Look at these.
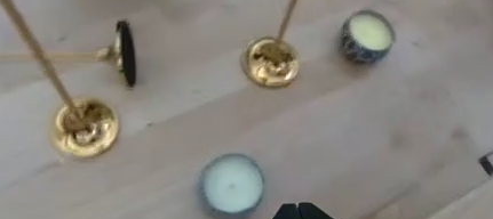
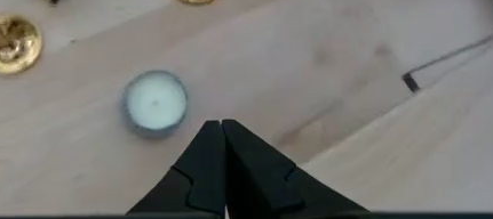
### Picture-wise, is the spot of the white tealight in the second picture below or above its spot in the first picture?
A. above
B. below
A.

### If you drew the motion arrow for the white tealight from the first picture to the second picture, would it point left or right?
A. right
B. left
B.

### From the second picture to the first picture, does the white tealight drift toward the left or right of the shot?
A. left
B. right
B.

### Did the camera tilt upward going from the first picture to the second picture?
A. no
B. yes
A.

